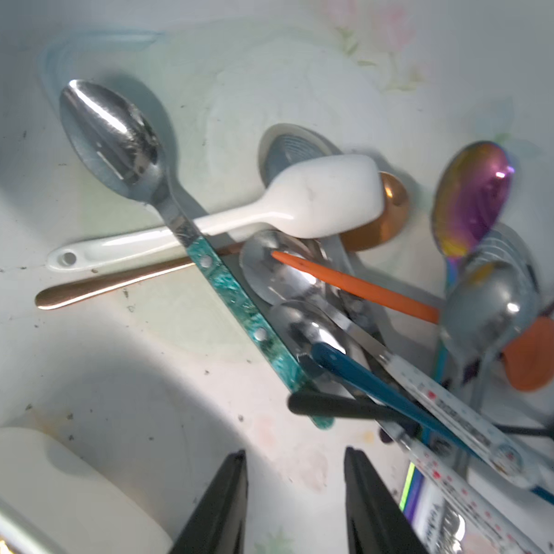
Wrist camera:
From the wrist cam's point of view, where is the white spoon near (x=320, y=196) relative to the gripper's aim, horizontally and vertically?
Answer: Needs 0.7 inches right and 2.0 inches up to point at the white spoon near (x=320, y=196).
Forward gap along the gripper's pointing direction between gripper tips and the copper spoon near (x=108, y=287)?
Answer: Around 3.8 inches to go.
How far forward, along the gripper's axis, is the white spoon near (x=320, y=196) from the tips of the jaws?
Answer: 4.1 inches ahead.
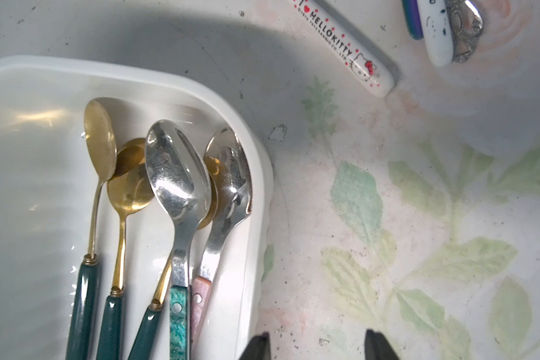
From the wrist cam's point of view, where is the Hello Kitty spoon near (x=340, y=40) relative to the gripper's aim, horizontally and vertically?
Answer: Needs 0.7 inches right and 3.0 inches up to point at the Hello Kitty spoon near (x=340, y=40).
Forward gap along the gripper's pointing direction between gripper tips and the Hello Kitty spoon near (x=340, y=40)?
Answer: Around 5.0 inches to go.
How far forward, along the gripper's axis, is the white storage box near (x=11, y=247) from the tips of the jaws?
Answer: 3.0 inches ahead.
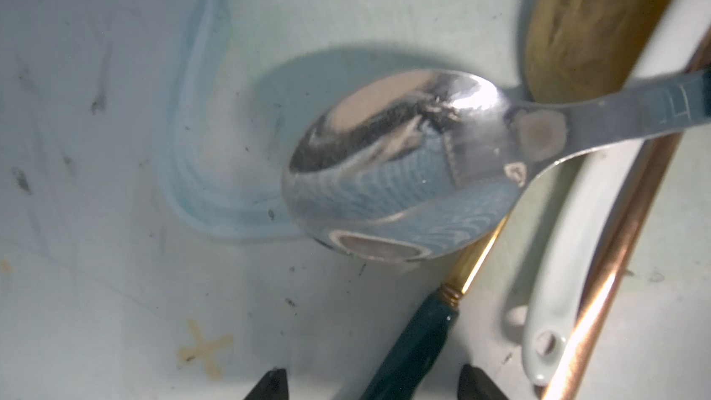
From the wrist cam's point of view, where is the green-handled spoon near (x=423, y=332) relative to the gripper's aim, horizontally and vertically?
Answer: Needs 0.6 inches right and 0.5 inches up to point at the green-handled spoon near (x=423, y=332).
